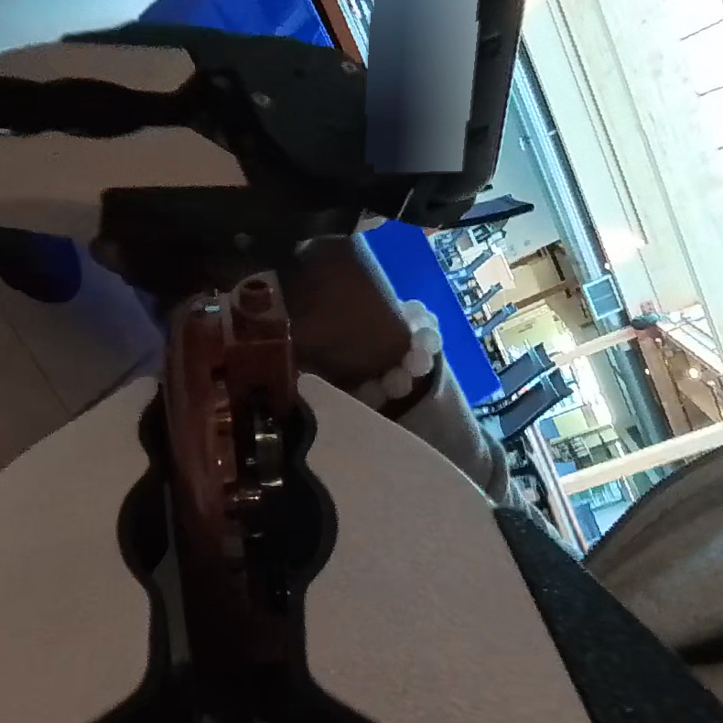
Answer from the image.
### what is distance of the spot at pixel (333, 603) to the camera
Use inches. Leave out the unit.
3.1

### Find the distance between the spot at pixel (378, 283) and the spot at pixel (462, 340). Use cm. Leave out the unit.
26.7

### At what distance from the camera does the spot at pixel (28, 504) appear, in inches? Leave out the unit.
3.5

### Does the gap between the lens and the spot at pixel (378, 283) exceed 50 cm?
no

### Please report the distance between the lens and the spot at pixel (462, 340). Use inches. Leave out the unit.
20.8

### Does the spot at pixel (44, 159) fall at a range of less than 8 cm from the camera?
no

